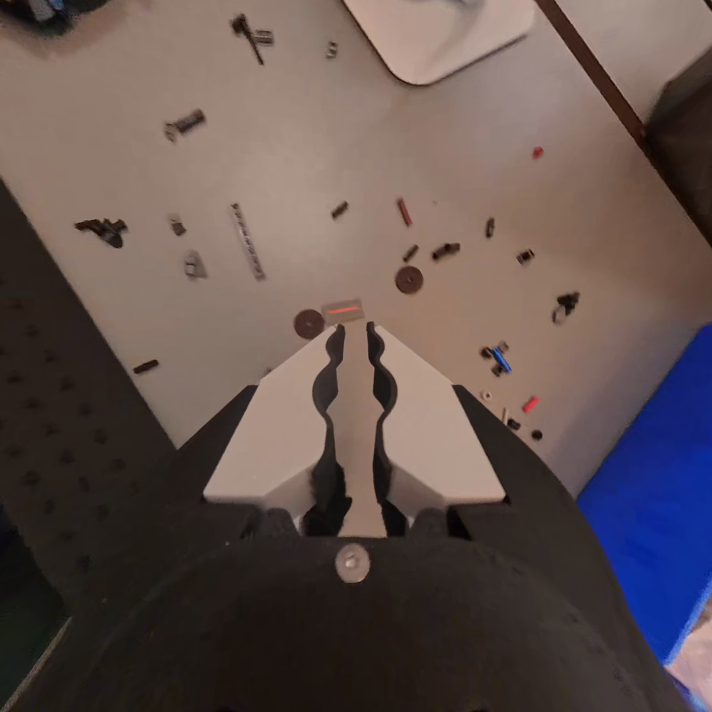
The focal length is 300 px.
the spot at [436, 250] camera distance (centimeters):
25.5
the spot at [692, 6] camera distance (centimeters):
31.8
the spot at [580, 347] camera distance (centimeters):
26.5
